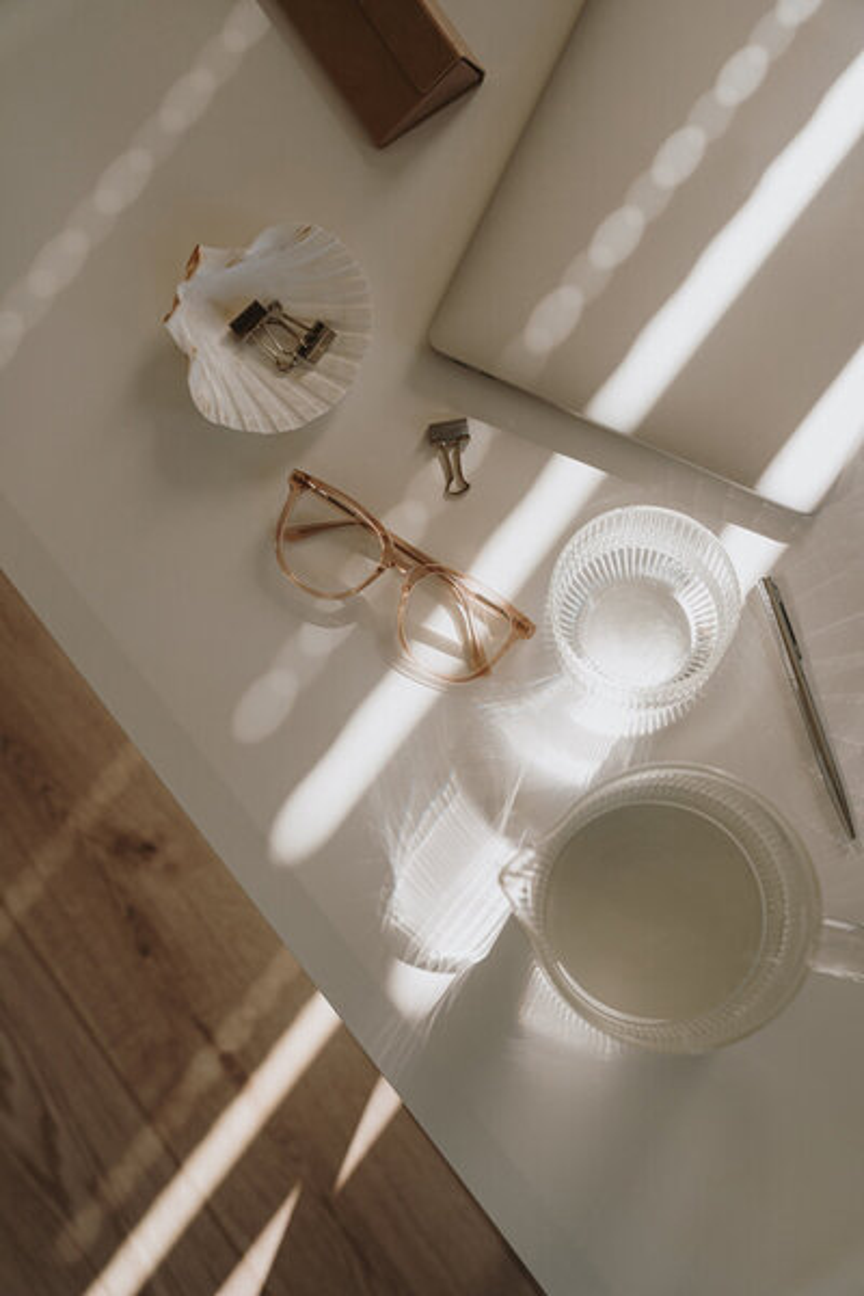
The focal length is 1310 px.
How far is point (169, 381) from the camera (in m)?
0.67
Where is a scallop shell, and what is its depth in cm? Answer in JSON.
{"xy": [303, 294], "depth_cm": 66.1}
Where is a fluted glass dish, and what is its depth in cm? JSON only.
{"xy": [642, 612], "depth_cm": 65.7}
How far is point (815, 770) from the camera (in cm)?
64.1
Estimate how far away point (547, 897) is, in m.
0.61
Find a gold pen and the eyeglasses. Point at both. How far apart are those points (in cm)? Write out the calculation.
Gold pen: at (806, 700), depth ≈ 63.6 cm
Eyeglasses: at (428, 586), depth ≈ 66.0 cm
Offset in the image plane ≈ 19.2 cm
Depth offset = 66.0 - 63.6 = 2.4 cm
Total distance = √(offset in the image plane² + depth offset²) = √(19.2² + 2.4²) = 19.3 cm
